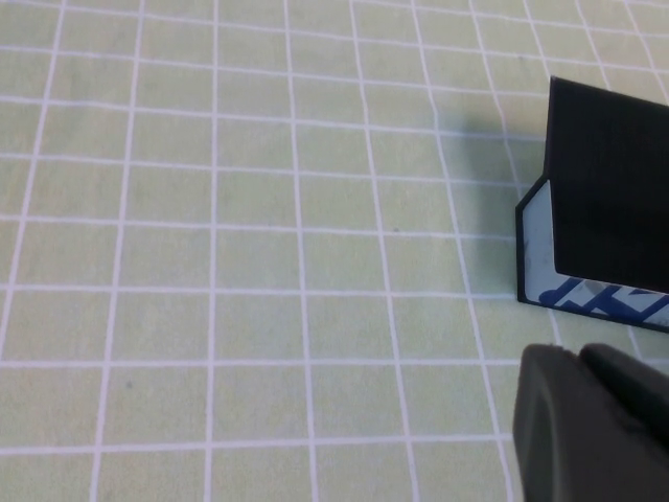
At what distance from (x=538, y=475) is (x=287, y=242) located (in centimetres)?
27.3

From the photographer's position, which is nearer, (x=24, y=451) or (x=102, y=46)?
(x=24, y=451)

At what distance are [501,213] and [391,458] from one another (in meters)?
0.174

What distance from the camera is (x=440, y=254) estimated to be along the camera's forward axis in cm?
37.7

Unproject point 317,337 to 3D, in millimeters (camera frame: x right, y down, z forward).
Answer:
(-7, 41, 336)

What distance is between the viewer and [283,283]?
1.142 ft

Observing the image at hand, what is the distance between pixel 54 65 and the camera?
1.289 ft

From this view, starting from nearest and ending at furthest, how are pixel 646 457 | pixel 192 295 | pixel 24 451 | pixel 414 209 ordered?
pixel 646 457
pixel 24 451
pixel 192 295
pixel 414 209

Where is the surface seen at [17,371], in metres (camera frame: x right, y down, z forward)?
(-0.147, 0.053, 0.299)

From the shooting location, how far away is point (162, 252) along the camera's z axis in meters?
0.344

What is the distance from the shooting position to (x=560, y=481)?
0.072 metres

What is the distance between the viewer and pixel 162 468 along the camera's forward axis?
29.0 centimetres

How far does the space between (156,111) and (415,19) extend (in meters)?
0.212

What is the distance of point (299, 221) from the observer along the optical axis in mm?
370

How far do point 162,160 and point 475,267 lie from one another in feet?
0.642

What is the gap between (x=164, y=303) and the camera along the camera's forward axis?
329 millimetres

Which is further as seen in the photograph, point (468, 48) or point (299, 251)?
point (468, 48)

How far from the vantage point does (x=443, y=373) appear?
1.112ft

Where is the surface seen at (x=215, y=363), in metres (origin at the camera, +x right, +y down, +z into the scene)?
(-0.058, 0.052, 0.319)

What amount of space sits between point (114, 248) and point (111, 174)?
4.9 cm

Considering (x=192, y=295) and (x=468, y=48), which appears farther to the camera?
(x=468, y=48)

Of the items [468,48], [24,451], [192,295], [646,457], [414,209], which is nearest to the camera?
[646,457]

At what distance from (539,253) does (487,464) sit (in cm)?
12.2
